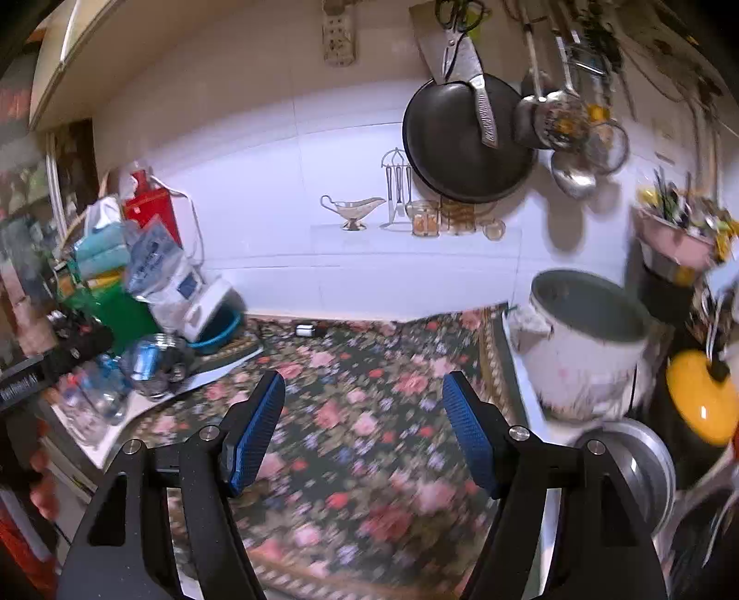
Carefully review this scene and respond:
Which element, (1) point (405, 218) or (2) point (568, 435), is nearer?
(2) point (568, 435)

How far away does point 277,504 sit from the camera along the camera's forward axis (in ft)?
1.013

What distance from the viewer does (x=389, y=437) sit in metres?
0.402

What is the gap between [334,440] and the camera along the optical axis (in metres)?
0.408

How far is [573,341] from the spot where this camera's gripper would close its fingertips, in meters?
0.325

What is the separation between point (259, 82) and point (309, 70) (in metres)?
0.111

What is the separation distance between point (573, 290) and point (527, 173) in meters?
0.209

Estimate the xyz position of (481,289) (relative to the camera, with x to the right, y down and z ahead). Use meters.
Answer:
(0.242, -0.031, 0.539)

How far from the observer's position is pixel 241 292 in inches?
27.04

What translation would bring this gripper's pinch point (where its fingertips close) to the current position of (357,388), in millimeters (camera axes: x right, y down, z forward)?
(-9, 115, 372)

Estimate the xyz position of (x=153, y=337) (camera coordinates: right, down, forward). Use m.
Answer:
(-0.489, 0.076, 0.532)

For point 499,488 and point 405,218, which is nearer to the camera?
point 499,488

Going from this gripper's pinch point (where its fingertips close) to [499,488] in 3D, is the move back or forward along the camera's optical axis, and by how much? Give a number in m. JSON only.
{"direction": "back", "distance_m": 0.069}

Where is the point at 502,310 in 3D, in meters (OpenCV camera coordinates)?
(0.285, 0.011, 0.529)

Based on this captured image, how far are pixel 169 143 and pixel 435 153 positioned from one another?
64.2 cm

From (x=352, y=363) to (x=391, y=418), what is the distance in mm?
157

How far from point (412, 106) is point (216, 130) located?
1.410 feet

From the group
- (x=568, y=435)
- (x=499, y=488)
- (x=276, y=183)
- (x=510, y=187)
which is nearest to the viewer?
(x=499, y=488)

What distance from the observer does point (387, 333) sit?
617 mm

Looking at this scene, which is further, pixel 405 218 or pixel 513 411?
pixel 405 218

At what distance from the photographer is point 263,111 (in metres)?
0.448

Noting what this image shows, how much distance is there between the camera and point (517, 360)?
1.383 feet

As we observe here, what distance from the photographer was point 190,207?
0.591 metres

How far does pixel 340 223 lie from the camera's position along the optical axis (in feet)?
1.779

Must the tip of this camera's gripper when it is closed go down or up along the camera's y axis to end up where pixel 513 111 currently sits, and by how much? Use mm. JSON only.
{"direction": "up", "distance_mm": 322}

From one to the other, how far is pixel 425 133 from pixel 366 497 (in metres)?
0.522

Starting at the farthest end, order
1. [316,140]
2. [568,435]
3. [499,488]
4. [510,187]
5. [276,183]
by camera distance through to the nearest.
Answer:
[276,183]
[316,140]
[510,187]
[568,435]
[499,488]
